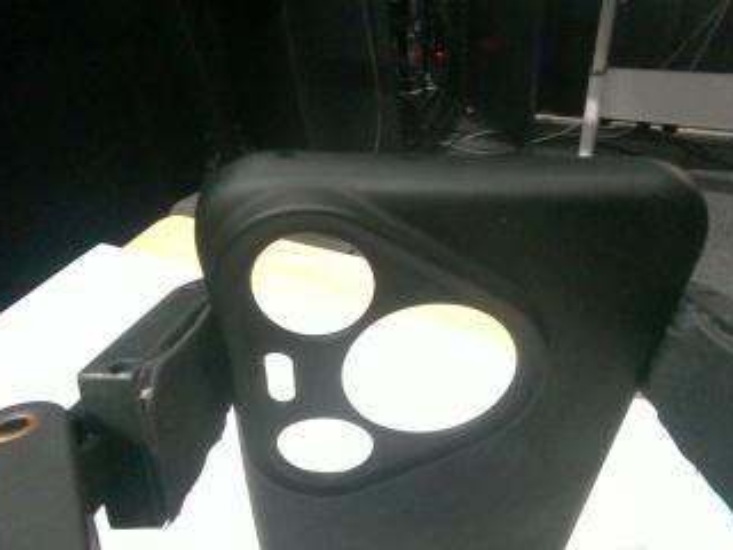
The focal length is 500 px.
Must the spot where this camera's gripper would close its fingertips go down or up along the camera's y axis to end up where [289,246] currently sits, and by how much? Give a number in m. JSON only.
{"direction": "up", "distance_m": 0.038}

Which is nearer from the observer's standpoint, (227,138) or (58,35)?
(58,35)

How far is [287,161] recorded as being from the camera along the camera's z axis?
0.072 meters

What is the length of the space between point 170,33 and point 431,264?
1.508 metres

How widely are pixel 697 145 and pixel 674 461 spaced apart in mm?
1875

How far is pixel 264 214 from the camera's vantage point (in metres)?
0.071

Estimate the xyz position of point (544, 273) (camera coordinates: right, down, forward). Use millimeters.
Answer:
(27, 0, 75)

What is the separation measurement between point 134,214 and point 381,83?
0.782 meters

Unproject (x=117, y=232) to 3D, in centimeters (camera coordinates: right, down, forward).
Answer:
(-67.2, -11.5, 137.3)

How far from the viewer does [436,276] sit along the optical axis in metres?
0.074

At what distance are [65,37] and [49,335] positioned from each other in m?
0.955

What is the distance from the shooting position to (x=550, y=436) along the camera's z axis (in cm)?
8.9

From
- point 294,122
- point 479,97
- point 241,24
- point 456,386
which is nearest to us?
point 456,386

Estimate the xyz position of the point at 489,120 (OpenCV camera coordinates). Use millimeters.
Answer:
(469, -589, 1876)

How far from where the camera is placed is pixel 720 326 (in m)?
0.073

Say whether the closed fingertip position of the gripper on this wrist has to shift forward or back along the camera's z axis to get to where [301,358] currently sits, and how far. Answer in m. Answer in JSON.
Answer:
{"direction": "back", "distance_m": 0.030}

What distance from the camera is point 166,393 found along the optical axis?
7.2 centimetres

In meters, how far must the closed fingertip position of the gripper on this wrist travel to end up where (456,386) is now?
0.272

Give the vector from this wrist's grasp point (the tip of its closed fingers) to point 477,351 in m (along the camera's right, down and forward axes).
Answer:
(0.075, 0.055, 0.280)

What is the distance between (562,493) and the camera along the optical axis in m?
0.095

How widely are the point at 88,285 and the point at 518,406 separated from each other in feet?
1.765

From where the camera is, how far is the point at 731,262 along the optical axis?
51.54 inches

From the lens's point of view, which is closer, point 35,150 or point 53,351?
point 53,351

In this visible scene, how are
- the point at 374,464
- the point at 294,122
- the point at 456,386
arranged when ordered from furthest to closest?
the point at 294,122 → the point at 456,386 → the point at 374,464

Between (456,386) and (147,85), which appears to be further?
(147,85)

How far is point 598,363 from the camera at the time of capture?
0.082 metres

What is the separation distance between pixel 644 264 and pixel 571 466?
0.138 ft
